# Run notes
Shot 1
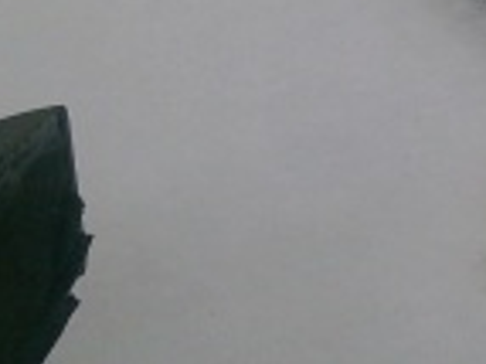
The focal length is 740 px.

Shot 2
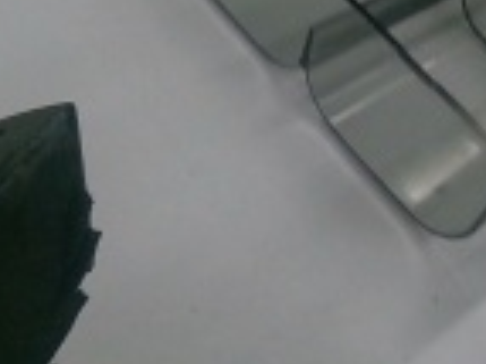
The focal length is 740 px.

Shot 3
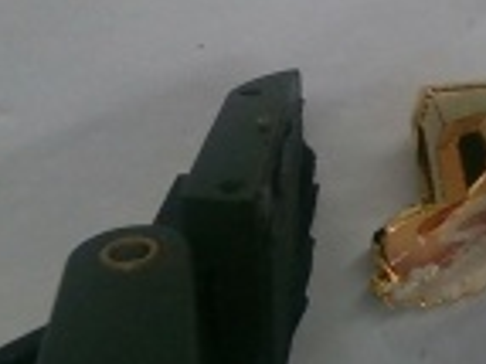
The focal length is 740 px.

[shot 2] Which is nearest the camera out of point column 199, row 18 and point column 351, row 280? That's point column 351, row 280.
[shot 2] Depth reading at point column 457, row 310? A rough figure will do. 7 inches or so.
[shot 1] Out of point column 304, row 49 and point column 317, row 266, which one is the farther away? Point column 304, row 49 is more distant.
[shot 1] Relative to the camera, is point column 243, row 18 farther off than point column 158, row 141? yes
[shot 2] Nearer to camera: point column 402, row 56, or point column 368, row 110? I'd say point column 402, row 56.
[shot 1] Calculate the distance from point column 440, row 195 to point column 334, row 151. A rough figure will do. Roughly 1 inch.
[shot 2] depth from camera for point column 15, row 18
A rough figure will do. Point column 15, row 18 sits about 8 inches away.
